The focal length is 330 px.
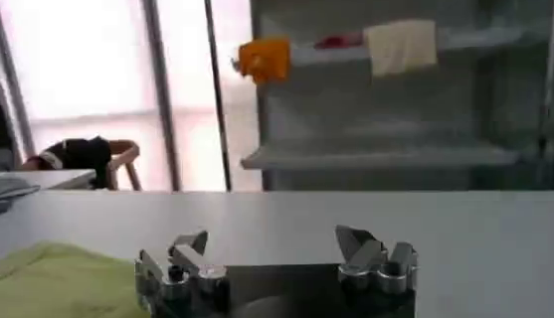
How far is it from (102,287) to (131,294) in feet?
0.155

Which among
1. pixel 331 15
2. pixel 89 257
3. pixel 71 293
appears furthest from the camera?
pixel 331 15

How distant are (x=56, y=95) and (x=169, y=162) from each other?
3.187 ft

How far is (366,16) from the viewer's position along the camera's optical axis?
54.84 inches

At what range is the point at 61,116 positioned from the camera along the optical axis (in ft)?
7.311

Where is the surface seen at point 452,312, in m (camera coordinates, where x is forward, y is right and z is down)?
(0.294, 0.156, 0.137)

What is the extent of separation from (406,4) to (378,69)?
48.0 cm

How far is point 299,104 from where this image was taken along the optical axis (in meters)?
1.516

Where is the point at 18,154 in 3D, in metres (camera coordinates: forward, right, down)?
(2.353, -1.916, -0.034)

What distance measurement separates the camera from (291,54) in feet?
3.792

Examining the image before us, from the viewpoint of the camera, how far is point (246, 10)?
1.672 m

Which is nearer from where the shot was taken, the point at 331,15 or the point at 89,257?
the point at 89,257

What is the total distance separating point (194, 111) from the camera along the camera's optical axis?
1.921 metres

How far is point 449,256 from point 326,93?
45.78 inches

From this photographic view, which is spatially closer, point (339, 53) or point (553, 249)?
point (553, 249)

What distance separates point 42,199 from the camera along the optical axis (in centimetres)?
76.6

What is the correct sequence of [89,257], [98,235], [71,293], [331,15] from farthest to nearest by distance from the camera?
[331,15], [98,235], [89,257], [71,293]

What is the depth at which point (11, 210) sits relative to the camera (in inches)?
27.48

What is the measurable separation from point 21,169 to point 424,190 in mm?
1960

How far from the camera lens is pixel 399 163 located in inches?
43.34

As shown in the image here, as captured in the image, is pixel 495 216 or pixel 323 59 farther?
pixel 323 59

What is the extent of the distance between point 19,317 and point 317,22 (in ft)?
4.659

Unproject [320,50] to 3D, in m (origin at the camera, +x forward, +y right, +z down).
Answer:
(1.224, 0.159, -0.398)
